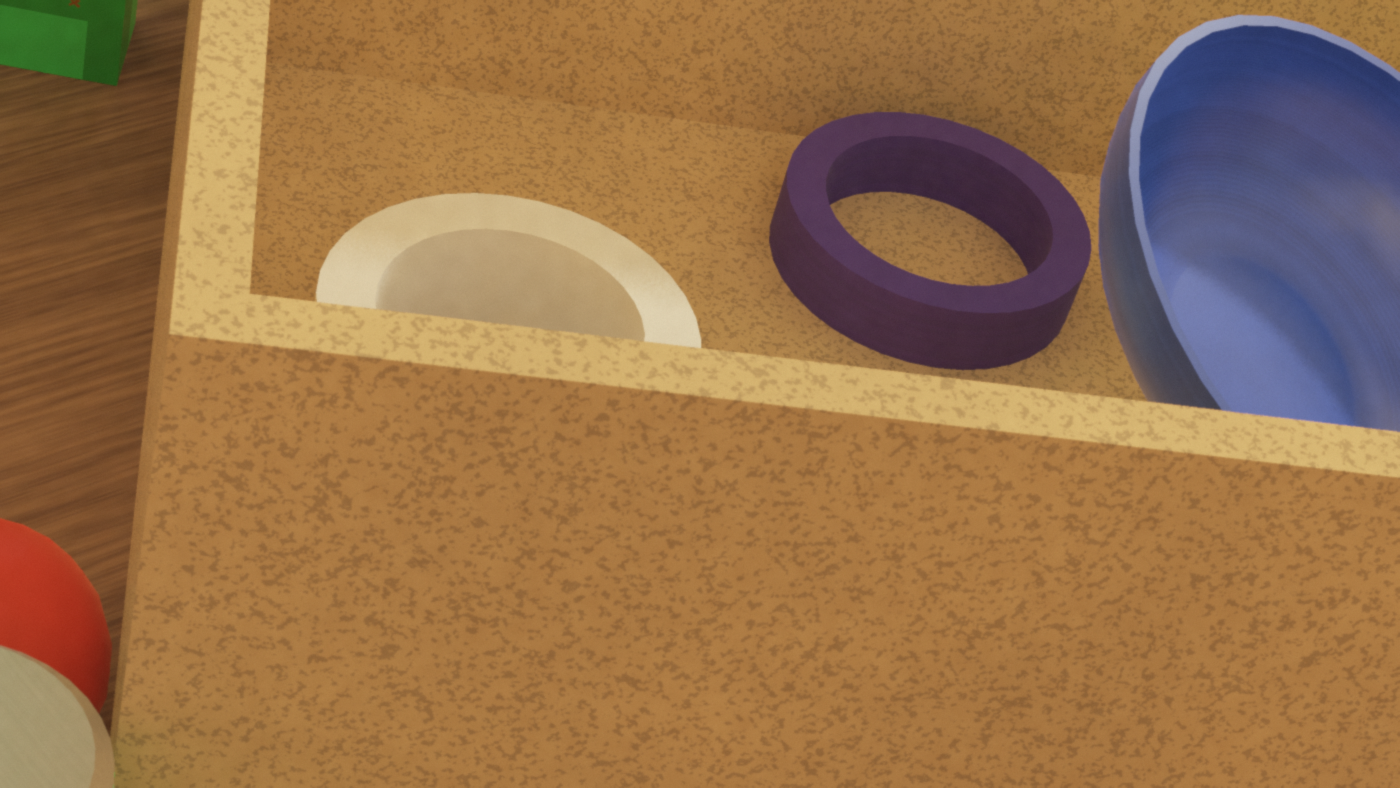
Farther one, the bowl at pixel <1259, 225> or the spot at <417, 689>?
The bowl at pixel <1259, 225>
What's the camera depth reading for the spot at <1322, 35>?
72.8 cm
From this vantage point, how far off is the spot at <275, 719>?
55.5 cm
Give the depth of the spot at <77, 658> relative to the camera.
64.9 cm
Depth of the spot at <149, 502> from the viewer?
51.3 cm
Give an estimate of the distance between the bowl at pixel <1259, 225> and the spot at <1109, 603>.
22.3 cm
Estimate the true distance between the spot at <275, 719> and the spot at <77, 658>.
11.1 cm
checking depth order, the spot at <387, 242> or the spot at <1109, 603> nearer the camera?
The spot at <1109, 603>
